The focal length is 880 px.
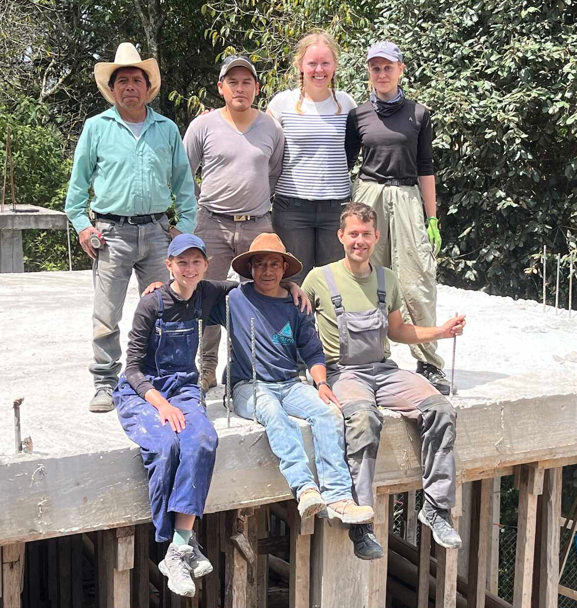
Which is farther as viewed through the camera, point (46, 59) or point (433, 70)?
point (46, 59)

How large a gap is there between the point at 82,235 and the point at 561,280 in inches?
294

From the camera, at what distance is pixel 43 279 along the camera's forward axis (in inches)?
383

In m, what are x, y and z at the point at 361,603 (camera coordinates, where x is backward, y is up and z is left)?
(-4.93, -1.68, -0.41)

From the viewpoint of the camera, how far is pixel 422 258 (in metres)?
5.05

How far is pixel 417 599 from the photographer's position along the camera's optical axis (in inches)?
243

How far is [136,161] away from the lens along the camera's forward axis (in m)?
4.55

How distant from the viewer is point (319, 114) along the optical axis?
505cm

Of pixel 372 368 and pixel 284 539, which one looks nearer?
pixel 372 368

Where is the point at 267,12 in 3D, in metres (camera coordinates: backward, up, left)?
(-13.25, 4.38, 0.32)

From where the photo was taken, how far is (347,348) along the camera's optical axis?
15.5 feet

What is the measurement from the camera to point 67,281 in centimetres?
968

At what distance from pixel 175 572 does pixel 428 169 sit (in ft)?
8.78

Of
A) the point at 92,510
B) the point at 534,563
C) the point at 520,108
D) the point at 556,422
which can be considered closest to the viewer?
the point at 92,510

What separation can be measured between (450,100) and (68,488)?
7.06m

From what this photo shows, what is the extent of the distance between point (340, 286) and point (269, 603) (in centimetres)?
364

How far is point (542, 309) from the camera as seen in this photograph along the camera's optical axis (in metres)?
8.02

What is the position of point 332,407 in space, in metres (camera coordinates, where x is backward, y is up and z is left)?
(-4.45, -0.52, -0.22)

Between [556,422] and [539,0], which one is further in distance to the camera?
[539,0]

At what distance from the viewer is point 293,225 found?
5066 millimetres

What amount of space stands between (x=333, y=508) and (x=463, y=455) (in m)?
1.18

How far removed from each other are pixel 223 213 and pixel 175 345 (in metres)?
0.95

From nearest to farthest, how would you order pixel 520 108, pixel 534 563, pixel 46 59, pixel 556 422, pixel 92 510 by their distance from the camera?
pixel 92 510 → pixel 556 422 → pixel 534 563 → pixel 520 108 → pixel 46 59
